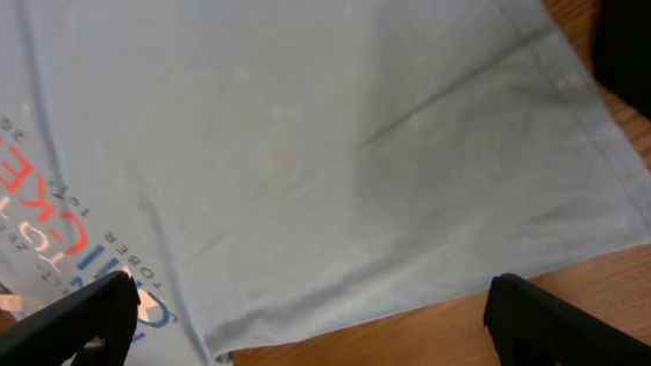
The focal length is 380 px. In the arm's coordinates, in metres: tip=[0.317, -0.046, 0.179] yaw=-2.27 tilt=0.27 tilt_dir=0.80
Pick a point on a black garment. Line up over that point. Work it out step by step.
Black garment: pixel (641, 41)
Where the gripper would land: (384, 100)
Offset right in the image ≈ 0.133 m
Offset up in the image ≈ 0.045 m
Image right, in the arm's axes = (cos(yaw), sin(yaw)) = (cos(-2.27), sin(-2.27)) = (-0.644, -0.765)
Image up, in the arm's axes = (-sin(yaw), cos(yaw)) = (0.765, -0.644)
Move = offset right × image right + offset up × image up = 0.133 × (-0.644, -0.765) + 0.045 × (0.765, -0.644) = (-0.051, -0.131) m
Goal = tip + move = (0.317, -0.046) + (-0.051, -0.131) = (0.266, -0.177) m
Length of the move = √((-0.051)² + (-0.131)²) = 0.141 m
Lined up already (within 0.02 m)? 0.141 ≥ 0.02, so no
